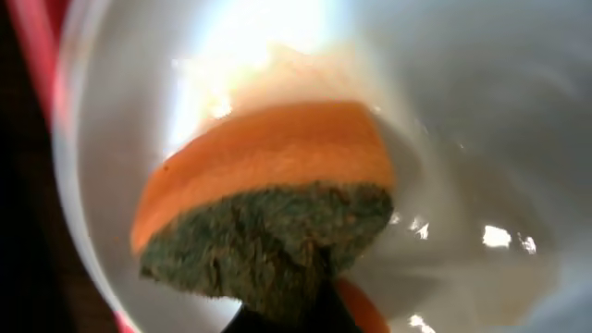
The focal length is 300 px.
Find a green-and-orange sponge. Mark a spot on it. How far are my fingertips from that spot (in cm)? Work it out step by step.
Where the fingertips would meet: pixel (293, 273), depth ≈ 9.5 cm
Green-and-orange sponge: pixel (265, 208), depth ≈ 7.0 cm
Ahead = object depth − fingertip depth = 7.0 − 9.5 = -2.5 cm
Right of the fingertips ≈ -0.6 cm
Down from the fingertips ≈ -2.4 cm
Total distance = √(ahead² + right² + down²) = √((-2.5)² + (-0.6)² + (-2.4)²) = 3.5 cm
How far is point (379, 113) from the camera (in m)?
0.076
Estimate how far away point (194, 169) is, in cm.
7.7
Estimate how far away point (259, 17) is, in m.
0.066
